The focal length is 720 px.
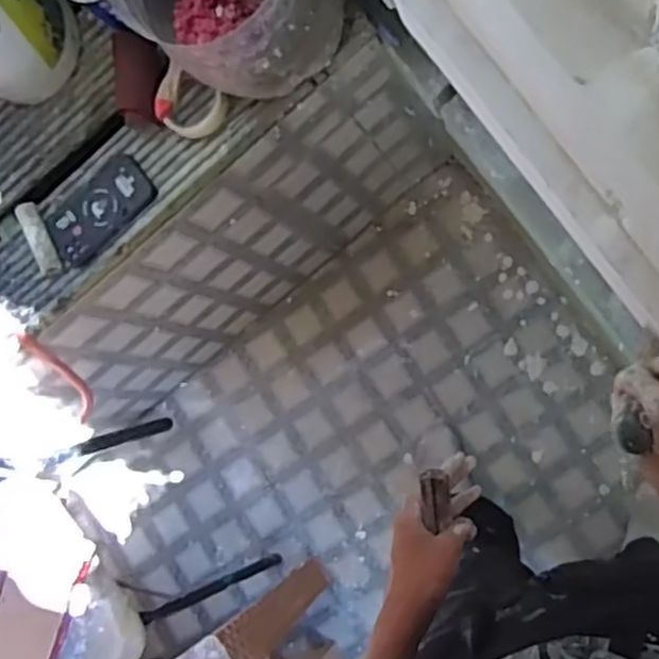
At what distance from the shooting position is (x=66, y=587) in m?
1.059

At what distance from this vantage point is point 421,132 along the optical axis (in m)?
1.417

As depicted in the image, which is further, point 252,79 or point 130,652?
point 130,652

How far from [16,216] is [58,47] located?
239 millimetres

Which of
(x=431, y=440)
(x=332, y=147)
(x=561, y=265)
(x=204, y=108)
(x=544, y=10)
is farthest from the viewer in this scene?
(x=431, y=440)

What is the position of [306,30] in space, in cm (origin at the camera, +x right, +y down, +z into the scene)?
(-1.8, -34.9, 93.5)

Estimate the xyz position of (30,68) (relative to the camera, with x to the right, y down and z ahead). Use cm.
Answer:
(-38.2, -33.6, 110.7)

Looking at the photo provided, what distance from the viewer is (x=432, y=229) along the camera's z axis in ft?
5.060

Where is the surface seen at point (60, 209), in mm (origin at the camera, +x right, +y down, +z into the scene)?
(-372, -162, 1157)

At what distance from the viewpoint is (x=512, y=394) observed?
143.5 cm

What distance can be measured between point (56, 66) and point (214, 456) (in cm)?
80.9

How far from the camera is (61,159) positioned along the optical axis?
1200mm

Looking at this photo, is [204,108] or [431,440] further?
[431,440]

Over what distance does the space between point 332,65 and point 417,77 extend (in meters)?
0.120

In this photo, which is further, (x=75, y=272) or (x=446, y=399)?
(x=446, y=399)

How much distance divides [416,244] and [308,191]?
1.110ft

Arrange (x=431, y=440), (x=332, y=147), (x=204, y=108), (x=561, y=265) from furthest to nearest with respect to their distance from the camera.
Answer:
(x=431, y=440) → (x=332, y=147) → (x=204, y=108) → (x=561, y=265)

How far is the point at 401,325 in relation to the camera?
1.528m

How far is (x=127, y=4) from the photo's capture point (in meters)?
0.969

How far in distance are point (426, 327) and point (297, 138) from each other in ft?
1.699

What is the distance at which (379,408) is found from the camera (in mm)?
1511

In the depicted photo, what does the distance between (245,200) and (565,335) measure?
2.201 feet

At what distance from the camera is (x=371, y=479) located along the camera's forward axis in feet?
4.909
